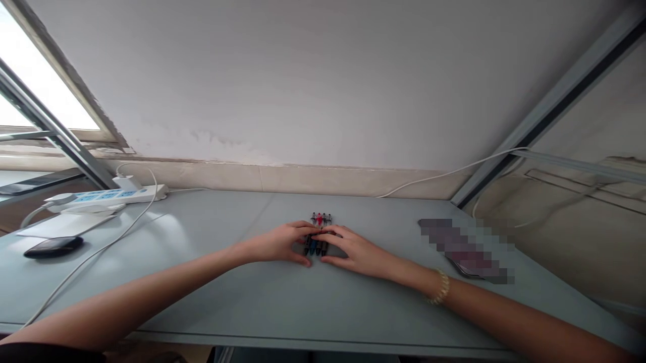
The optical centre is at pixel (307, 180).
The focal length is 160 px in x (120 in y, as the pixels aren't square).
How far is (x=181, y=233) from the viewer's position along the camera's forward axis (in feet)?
2.177

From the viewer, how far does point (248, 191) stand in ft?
1.802

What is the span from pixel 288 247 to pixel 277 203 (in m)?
0.321

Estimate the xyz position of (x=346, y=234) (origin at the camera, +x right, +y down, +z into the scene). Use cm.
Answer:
(7.3, 13.4, 29.6)

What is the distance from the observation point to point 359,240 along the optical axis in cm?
27.4

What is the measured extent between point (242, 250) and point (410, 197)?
534 millimetres

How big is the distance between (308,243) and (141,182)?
1.811ft

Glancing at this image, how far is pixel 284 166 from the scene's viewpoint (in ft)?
1.542

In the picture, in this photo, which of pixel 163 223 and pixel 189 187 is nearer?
pixel 189 187

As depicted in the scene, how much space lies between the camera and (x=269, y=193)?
1.808 ft

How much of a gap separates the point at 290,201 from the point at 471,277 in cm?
46.7

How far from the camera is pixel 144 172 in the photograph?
48.6 centimetres

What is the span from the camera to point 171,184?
55.1cm

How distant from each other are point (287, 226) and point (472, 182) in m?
0.550

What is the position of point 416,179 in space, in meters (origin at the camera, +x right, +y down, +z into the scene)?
(0.336, -0.005, 0.487)

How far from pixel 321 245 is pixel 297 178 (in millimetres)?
259

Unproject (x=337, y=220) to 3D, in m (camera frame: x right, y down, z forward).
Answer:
(0.100, 0.175, 0.530)

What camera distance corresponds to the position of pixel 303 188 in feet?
1.700

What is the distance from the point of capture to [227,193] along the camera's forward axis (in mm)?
565
